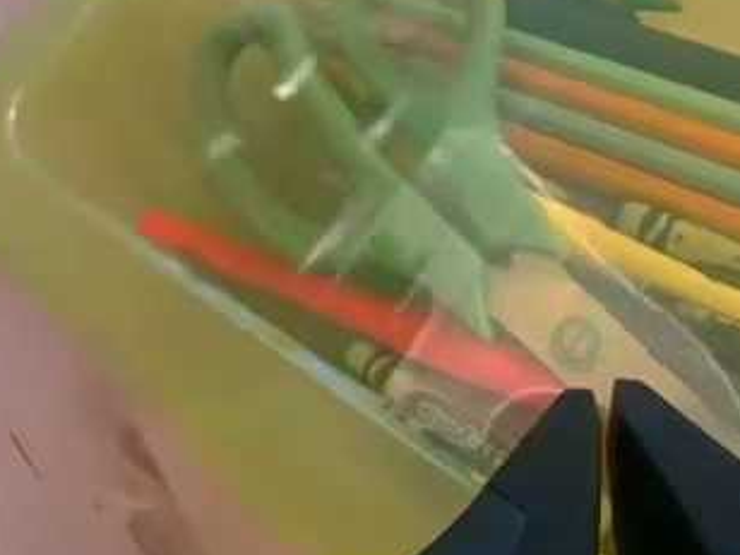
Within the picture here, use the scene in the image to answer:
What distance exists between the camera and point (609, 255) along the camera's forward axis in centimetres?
14.4

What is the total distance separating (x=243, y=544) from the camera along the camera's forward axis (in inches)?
6.13

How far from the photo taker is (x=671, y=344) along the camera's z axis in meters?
0.133

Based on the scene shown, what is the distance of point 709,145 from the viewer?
146 millimetres

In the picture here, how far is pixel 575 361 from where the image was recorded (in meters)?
0.138

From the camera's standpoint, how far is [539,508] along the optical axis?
0.067 m

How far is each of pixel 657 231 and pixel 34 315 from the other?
0.133 m

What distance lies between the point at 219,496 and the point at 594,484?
0.104 m

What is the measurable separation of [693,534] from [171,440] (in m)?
0.125

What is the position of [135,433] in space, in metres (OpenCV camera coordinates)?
(-0.046, 0.031, 0.168)

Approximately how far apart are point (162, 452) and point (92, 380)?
0.023 meters

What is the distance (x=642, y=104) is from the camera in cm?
15.5

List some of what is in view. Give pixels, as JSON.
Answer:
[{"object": "red marker", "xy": [306, 289]}]

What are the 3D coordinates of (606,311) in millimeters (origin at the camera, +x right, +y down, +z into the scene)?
(44, 6, 139)

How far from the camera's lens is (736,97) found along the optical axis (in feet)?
0.487
